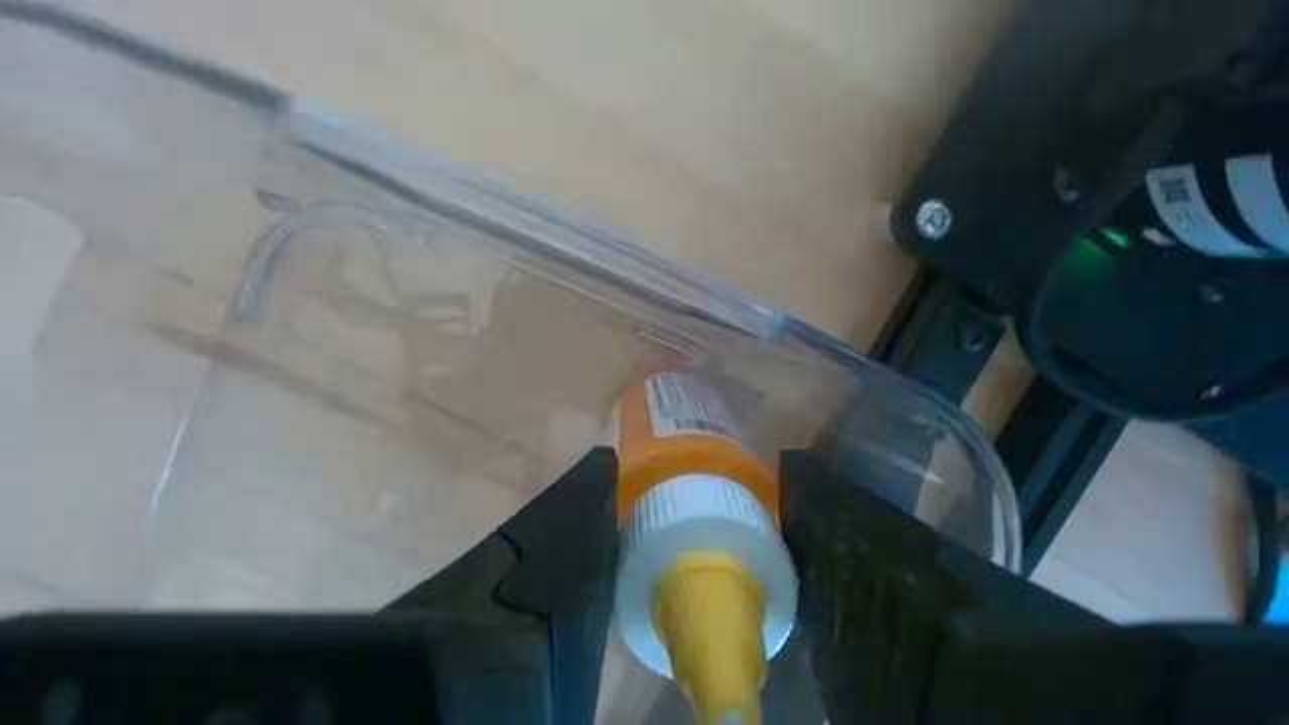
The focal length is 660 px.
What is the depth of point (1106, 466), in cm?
22.1
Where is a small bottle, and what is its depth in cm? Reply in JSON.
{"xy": [705, 593], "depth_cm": 8.3}
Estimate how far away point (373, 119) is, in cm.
17.3
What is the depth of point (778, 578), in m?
0.09
